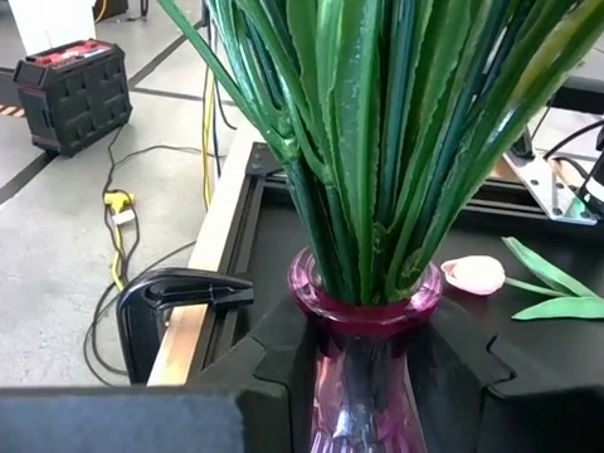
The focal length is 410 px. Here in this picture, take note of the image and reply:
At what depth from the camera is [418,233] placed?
7.7 cm

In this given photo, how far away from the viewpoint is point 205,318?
0.823 ft

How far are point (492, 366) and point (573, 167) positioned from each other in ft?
1.692

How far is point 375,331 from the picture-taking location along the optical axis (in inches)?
3.23

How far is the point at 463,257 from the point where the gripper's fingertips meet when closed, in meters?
0.265

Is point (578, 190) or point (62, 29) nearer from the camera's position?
point (578, 190)

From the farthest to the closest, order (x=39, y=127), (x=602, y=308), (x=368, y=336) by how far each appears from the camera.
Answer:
(x=39, y=127)
(x=602, y=308)
(x=368, y=336)

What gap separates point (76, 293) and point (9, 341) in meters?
0.214

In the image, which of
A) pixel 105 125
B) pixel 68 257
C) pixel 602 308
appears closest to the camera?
pixel 602 308

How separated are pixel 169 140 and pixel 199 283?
2.044 metres

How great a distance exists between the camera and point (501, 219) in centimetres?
38.0

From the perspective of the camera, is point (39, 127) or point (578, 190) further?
point (39, 127)

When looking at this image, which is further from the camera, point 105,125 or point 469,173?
point 105,125

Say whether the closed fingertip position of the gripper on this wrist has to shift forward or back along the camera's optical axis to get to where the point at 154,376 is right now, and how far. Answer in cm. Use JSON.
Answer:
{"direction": "forward", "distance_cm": 11.9}

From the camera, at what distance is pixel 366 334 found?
0.270ft

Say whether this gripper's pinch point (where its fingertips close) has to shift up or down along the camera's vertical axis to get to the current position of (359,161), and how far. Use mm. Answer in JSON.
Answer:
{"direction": "up", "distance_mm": 31}

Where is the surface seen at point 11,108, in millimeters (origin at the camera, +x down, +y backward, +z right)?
(-616, -2203, -1517)

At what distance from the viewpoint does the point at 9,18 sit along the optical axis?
3251 mm

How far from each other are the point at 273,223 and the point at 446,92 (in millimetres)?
288

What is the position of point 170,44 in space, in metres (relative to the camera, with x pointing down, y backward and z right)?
(-1.430, -3.260, -1.030)

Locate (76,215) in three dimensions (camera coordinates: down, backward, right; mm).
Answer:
(-41, -1618, -873)

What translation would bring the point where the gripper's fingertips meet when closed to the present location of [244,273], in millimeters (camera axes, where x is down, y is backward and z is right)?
(13, -177, -55)

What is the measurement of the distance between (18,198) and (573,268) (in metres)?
1.898

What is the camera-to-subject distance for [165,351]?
0.239 meters

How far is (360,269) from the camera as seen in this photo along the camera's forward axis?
8.1 cm

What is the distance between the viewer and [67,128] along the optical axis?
1.860 meters

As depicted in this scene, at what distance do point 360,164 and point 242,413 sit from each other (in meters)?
0.046
